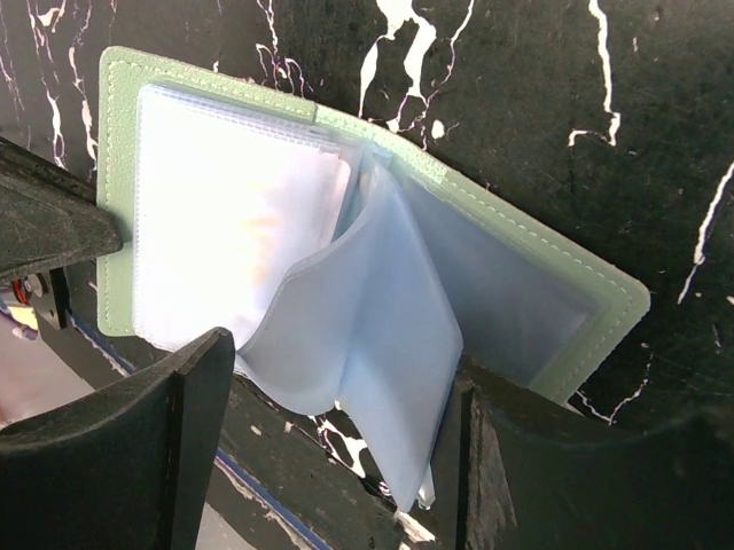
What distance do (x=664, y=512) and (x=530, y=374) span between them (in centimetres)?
9.6

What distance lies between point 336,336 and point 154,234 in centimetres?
6.6

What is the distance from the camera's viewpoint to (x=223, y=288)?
0.16 metres

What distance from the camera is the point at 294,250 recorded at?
14.8 centimetres

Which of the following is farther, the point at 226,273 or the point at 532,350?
the point at 226,273

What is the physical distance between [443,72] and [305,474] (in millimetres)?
189

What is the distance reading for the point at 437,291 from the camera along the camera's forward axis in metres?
0.13

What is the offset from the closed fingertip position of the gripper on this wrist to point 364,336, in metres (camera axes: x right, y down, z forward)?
(0.013, -0.001, 0.001)

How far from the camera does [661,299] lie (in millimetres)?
117

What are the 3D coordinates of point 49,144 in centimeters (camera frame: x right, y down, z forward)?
(-17.8, -7.3, 27.1)

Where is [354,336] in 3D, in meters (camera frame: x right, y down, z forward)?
(-0.004, 0.019, 0.152)

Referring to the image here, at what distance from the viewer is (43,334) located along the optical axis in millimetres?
396

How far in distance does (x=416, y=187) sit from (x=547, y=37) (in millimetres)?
47

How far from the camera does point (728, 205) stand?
0.10 metres

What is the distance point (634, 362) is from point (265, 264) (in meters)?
0.10

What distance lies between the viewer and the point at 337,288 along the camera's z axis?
0.14 metres

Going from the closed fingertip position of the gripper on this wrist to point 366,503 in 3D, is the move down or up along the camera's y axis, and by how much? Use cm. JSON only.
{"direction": "down", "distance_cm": 7.9}

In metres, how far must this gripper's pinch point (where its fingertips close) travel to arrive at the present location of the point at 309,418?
0.08

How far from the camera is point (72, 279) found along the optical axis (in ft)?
1.07

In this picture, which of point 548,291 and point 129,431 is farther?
point 548,291

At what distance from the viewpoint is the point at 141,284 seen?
16.4 centimetres

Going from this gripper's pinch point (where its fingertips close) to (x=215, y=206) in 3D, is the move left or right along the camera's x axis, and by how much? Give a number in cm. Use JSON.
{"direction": "left", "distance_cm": 3.1}

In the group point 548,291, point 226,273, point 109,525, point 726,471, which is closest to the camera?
point 726,471

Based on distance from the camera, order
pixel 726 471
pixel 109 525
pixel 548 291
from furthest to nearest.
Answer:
pixel 548 291 → pixel 109 525 → pixel 726 471

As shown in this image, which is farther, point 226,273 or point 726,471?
point 226,273

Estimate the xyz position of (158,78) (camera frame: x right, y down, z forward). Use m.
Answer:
(-0.056, -0.053, 0.131)

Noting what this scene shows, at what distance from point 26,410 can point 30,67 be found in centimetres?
42.2
